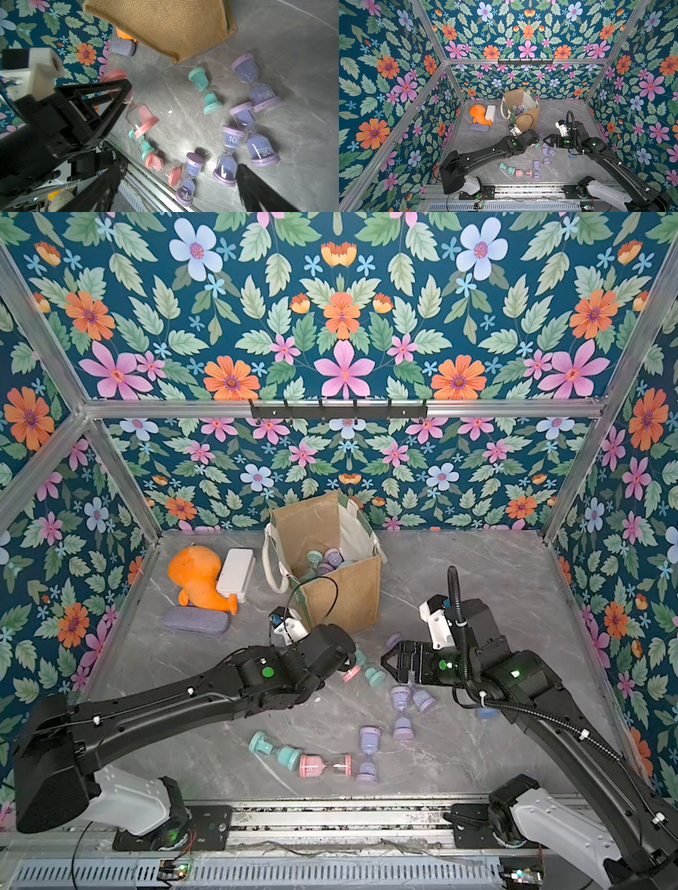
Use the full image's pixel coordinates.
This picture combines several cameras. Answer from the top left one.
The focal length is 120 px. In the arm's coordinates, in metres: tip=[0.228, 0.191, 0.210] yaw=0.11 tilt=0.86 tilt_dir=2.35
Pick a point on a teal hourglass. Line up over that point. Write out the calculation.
Teal hourglass: pixel (205, 92)
Where the gripper would land: (225, 145)
Offset right in the image: about -0.050 m
Offset up in the image: about 0.114 m
Image right, in the arm's axes = (cos(yaw), sin(yaw)) = (cos(0.11), sin(0.11)) = (0.994, 0.110)
Image up, in the arm's axes = (-sin(yaw), cos(yaw)) = (-0.110, 0.994)
Move = offset right * image right + offset up * image up = -0.050 * (0.994, 0.110) + 0.114 * (-0.110, 0.994) = (-0.062, 0.108) m
Target = tip + move = (0.228, 0.191) + (-0.062, 0.108) = (0.166, 0.299) m
Distance to move = sqrt((-0.062)^2 + 0.108^2) = 0.125 m
Lined up already (within 0.02 m)? 0.125 >= 0.02, so no
